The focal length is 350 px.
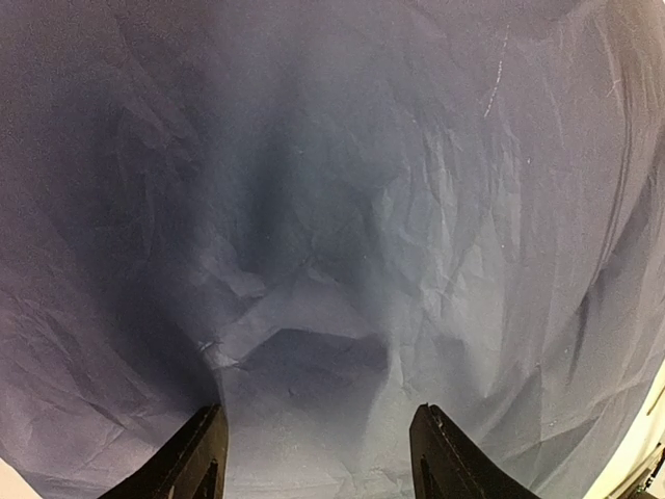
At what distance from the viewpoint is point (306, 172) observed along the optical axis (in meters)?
0.092

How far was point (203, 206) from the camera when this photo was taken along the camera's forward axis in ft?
0.276

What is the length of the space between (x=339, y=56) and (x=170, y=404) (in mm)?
110

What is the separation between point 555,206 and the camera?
0.427 ft

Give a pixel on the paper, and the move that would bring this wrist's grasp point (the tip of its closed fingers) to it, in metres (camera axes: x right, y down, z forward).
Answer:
[333, 208], offset (0.002, -0.061, 0.002)

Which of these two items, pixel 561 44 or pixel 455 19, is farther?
pixel 561 44

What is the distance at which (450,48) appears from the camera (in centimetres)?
10.2

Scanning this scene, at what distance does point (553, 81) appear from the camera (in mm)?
122

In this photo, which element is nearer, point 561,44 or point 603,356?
point 561,44

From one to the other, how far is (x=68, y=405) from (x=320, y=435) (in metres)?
0.081

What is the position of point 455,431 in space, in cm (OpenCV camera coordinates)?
(3.2, 4.6, 7.4)

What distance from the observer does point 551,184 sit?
0.418 feet

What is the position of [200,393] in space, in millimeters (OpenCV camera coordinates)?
(-35, 43, 91)

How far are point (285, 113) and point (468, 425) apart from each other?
0.142 m

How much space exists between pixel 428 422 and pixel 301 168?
0.077 meters

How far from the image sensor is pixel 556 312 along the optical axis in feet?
0.466

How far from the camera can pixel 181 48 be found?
7.6cm

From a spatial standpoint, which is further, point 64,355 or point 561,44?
point 561,44
